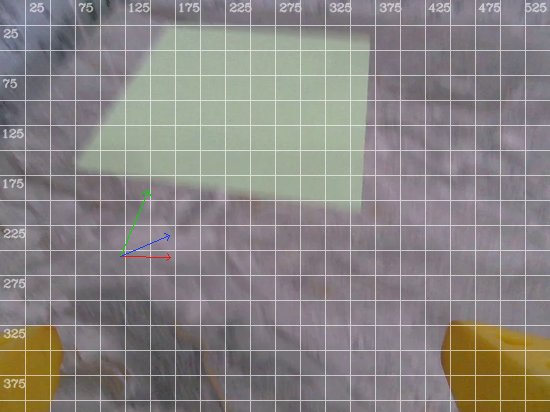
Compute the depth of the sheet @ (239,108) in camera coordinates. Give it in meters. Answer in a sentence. I'd say 0.295 meters.
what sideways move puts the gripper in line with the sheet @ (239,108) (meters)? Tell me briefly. 0.007 meters left.
